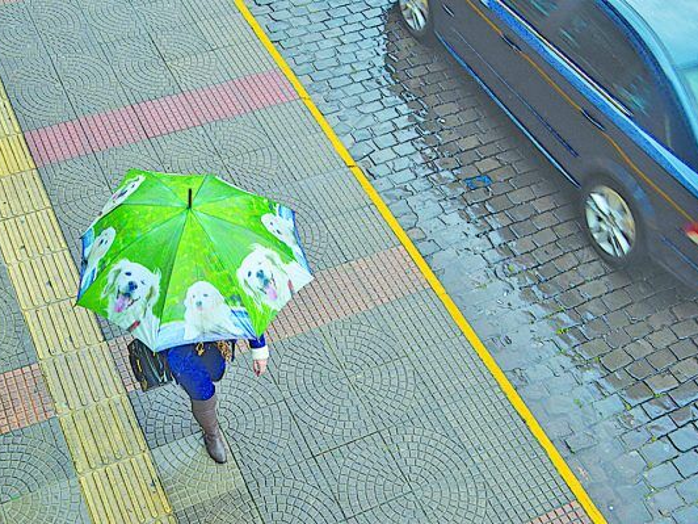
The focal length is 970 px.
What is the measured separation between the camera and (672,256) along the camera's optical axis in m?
7.28

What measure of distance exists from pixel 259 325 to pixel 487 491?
7.19ft

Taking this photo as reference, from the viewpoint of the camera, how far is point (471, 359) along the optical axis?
7.17m

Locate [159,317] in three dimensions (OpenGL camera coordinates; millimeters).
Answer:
(-997, -290, -5099)

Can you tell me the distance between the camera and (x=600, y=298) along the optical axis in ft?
25.0

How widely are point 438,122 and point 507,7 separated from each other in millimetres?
1231

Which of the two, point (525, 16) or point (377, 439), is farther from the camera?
point (525, 16)

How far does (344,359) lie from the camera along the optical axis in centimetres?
713

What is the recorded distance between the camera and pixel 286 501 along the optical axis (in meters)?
6.34

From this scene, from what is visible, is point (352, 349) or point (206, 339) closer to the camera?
point (206, 339)

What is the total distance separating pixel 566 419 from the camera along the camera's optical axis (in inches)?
271

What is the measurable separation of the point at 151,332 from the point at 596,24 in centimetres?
442

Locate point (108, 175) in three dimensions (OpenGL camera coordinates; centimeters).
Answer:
(-206, 74, -828)

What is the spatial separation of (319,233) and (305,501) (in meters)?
2.42

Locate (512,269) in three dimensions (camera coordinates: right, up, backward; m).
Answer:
(1.31, -0.06, -7.83)

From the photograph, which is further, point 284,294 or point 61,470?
point 61,470

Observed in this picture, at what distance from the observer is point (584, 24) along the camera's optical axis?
25.1ft

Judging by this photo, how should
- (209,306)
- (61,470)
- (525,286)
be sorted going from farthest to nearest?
(525,286) > (61,470) > (209,306)

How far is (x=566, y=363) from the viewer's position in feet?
23.7

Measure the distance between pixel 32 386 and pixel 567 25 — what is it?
494cm

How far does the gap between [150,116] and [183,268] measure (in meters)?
4.05

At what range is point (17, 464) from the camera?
646 cm

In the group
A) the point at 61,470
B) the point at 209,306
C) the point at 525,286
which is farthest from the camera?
the point at 525,286
